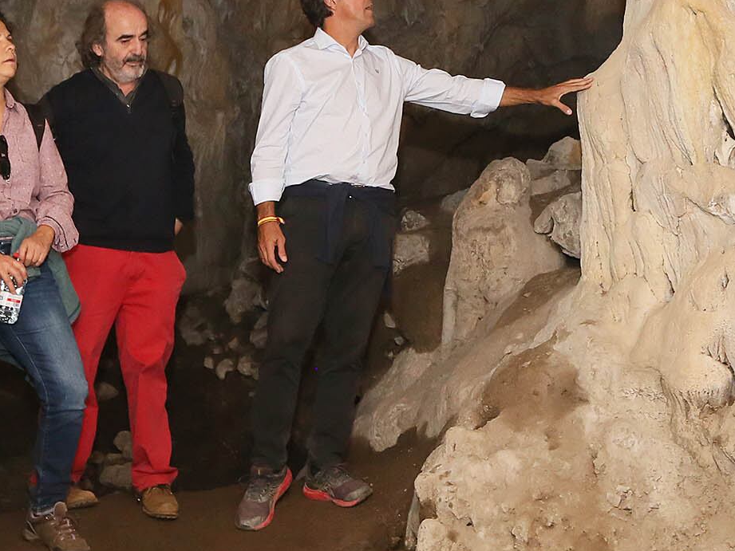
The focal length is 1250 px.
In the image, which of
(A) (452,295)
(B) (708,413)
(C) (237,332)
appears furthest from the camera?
(C) (237,332)

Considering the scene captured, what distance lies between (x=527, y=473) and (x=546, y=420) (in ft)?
0.76

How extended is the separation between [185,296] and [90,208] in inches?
125

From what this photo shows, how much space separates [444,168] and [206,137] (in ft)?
6.32

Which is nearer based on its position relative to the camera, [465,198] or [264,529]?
[264,529]

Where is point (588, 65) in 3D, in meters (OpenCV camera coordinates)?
(1.68, -1.60, 9.56)

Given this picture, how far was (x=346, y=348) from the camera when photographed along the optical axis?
5191mm

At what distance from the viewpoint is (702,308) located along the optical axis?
4489 mm

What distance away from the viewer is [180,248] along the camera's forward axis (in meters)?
8.19

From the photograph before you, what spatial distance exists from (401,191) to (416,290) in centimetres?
209

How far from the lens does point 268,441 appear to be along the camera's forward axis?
16.7 feet

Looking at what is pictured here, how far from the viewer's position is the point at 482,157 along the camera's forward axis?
951 cm

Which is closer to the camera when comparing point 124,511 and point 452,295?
point 124,511

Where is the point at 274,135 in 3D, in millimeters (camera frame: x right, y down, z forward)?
(-370, -560, 4962)

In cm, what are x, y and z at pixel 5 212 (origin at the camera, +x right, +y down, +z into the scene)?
(-132, -23, 452)

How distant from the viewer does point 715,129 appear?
451cm

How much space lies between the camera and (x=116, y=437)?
6.44 meters

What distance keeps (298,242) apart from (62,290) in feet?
3.06

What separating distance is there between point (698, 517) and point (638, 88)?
1588mm

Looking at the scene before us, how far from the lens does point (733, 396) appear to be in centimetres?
443

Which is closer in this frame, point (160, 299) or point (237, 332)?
point (160, 299)

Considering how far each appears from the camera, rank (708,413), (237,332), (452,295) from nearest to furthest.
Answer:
(708,413)
(452,295)
(237,332)

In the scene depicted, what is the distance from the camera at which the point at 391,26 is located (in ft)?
28.8
